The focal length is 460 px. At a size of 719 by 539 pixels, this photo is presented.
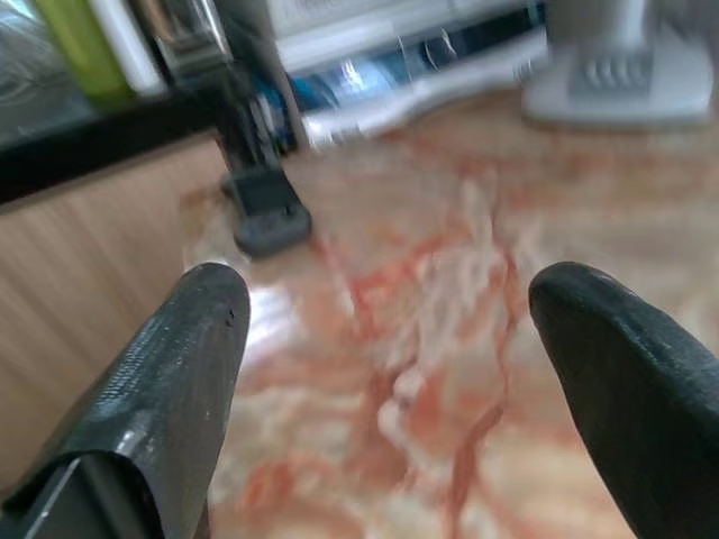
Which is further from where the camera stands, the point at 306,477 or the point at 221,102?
the point at 221,102

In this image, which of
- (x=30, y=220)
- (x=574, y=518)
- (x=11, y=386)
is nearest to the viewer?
(x=574, y=518)

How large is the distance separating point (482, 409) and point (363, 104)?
65.8 cm

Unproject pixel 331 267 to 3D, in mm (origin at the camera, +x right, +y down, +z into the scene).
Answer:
(-37, -3, 491)

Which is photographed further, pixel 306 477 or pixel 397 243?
pixel 397 243

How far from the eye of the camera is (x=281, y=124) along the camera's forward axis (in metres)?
0.885

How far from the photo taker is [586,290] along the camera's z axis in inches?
3.38

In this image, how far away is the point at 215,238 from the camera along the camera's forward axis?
587 mm

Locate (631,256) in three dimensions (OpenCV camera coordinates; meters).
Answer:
(0.244, -0.013, 0.417)

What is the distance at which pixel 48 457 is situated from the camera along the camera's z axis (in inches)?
2.19

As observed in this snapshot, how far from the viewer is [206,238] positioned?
0.592m

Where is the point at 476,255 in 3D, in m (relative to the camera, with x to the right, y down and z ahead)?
(0.111, -0.015, 0.459)

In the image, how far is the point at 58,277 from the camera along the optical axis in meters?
0.923

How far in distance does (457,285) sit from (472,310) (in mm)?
35

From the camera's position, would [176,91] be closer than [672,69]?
No

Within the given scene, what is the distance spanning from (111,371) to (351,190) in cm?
55.9

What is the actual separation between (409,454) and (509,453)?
0.067 meters

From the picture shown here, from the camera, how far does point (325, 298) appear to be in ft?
1.495

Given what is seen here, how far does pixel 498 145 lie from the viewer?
2.045 feet

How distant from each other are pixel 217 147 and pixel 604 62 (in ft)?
2.264

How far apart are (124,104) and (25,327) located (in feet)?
1.701

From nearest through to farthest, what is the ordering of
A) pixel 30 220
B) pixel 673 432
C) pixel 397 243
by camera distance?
pixel 673 432 → pixel 397 243 → pixel 30 220

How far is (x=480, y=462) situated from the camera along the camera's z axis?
30.3 cm
